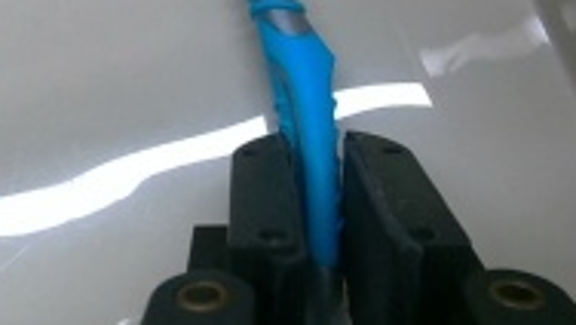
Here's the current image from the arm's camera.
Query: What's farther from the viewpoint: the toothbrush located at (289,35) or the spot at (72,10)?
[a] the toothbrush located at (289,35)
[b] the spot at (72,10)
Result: [b]
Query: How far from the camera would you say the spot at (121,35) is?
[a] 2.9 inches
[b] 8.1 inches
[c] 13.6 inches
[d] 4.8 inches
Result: [d]
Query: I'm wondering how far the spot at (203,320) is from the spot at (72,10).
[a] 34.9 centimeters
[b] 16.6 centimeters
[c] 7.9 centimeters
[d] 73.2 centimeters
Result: [c]
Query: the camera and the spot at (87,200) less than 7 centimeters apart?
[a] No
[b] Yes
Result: [a]
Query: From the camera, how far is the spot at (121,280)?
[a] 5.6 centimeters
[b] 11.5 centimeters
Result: [b]
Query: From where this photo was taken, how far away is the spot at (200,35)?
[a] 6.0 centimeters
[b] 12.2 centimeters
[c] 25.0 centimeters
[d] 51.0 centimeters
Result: [b]
